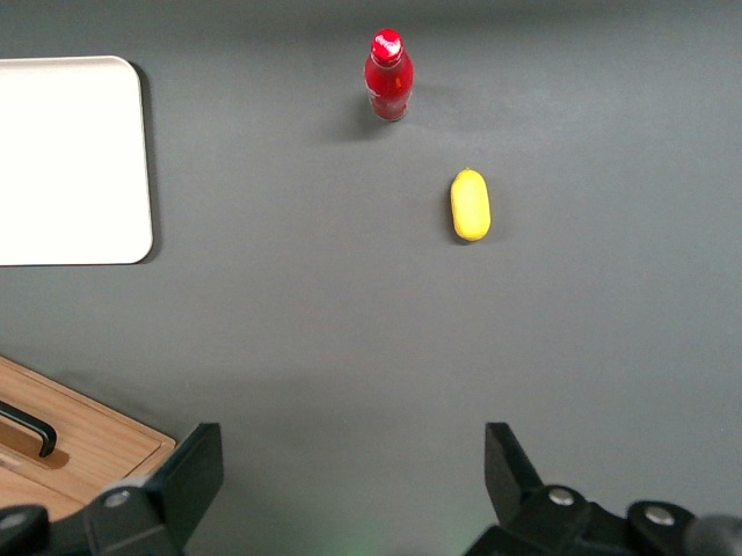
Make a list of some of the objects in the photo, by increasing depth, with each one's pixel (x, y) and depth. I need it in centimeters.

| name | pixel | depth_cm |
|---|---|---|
| red bottle | [388, 72] | 41.7 |
| wooden drawer box | [97, 446] | 56.5 |
| white tray | [74, 187] | 59.1 |

